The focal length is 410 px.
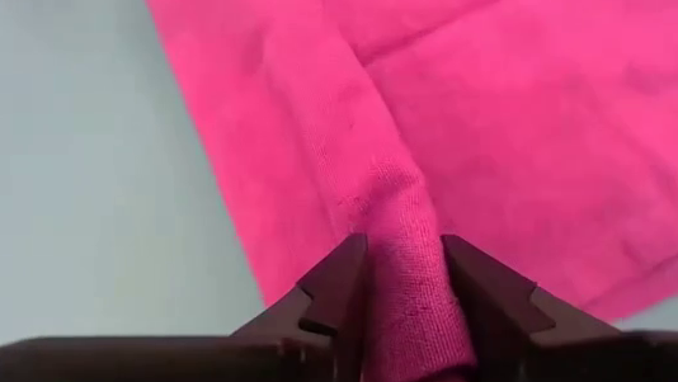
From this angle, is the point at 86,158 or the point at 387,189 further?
the point at 86,158

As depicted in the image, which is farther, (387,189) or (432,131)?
(432,131)

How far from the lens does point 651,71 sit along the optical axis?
15.1 cm

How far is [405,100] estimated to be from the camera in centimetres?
16.5

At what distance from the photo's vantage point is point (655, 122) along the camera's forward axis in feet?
0.477

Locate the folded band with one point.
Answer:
(399,237)

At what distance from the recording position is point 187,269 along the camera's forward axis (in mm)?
169

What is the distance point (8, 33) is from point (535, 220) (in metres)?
0.299

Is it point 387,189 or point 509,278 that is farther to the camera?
point 387,189

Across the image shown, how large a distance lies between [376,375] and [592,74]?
0.142 meters

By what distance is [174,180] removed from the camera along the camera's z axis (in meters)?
0.185

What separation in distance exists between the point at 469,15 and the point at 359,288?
0.462 ft

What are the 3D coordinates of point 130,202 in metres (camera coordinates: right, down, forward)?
(-0.092, 0.005, 0.186)

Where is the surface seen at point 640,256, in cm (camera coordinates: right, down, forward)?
(10.1, 2.2, 13.2)

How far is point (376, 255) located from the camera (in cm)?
10.1

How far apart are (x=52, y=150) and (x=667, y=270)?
0.264 metres

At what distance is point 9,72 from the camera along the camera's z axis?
23.2cm

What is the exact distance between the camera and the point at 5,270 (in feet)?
0.615
